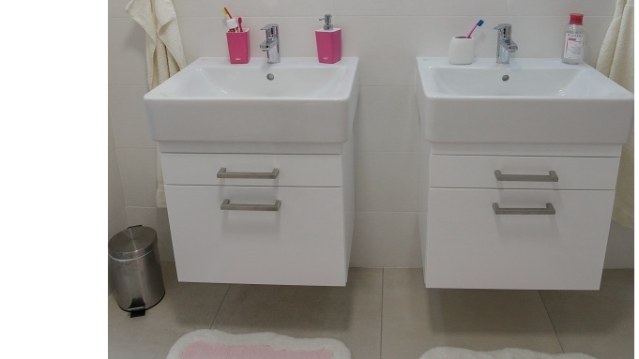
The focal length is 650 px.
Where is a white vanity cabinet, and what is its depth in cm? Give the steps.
Location: (517, 216)
Opposite edges: (420, 226), (612, 208)
Apparent size = sqrt((612 - 420)**2 + (226 - 208)**2) = 193 px
Actual size ~ 54.7 cm
Distance from the camera = focal length * actual size / apparent size = 650 * 54.7 / 193 = 184.2 cm
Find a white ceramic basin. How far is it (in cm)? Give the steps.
Location: (255, 102)
Opposite edges: (145, 107), (357, 96)
Apparent size = sqrt((357 - 145)**2 + (107 - 96)**2) = 212 px
Actual size ~ 58.6 cm
Distance from the camera = focal length * actual size / apparent size = 650 * 58.6 / 212 = 179.7 cm
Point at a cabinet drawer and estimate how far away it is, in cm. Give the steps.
Location: (523, 169)
Opposite edges: (430, 171), (617, 172)
Apparent size = sqrt((617 - 430)**2 + (172 - 171)**2) = 187 px
Actual size ~ 52.1 cm
Distance from the camera = focal length * actual size / apparent size = 650 * 52.1 / 187 = 181.1 cm
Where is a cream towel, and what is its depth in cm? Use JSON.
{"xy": [623, 78], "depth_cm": 213.2}
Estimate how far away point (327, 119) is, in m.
1.77
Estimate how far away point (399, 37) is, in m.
2.19
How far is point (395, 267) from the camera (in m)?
2.47
